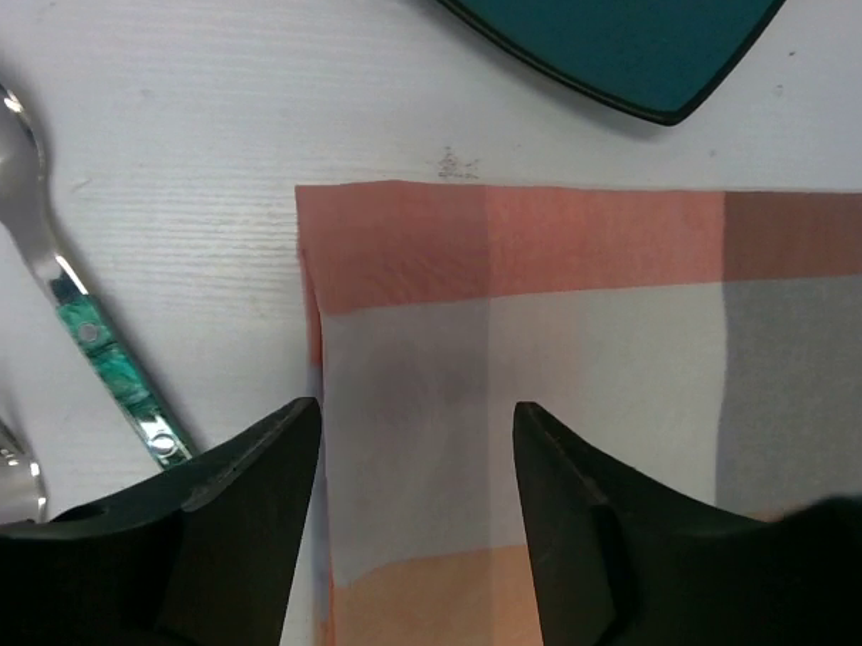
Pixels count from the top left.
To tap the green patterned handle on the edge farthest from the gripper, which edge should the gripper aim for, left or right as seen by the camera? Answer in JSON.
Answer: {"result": "left"}
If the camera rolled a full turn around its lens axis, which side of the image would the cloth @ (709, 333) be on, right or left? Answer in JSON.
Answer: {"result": "right"}
